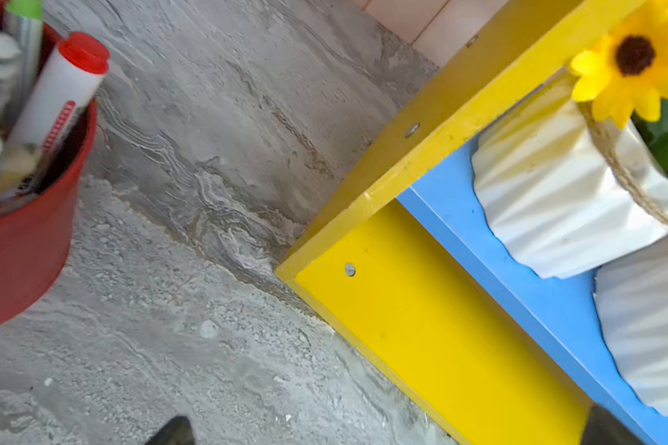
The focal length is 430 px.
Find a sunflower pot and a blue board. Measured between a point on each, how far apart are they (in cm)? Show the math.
Sunflower pot: at (579, 198), depth ≈ 18.8 cm
Blue board: at (549, 306), depth ≈ 22.4 cm
Gap in the image plane ≈ 5.4 cm
Depth gap = 22.4 - 18.8 = 3.6 cm
Distance = sqrt(gap in the image plane^2 + depth gap^2) = sqrt(5.4^2 + 3.6^2) = 6.5 cm
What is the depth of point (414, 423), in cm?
30.8
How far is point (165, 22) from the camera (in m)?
0.33
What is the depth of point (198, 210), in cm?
28.2
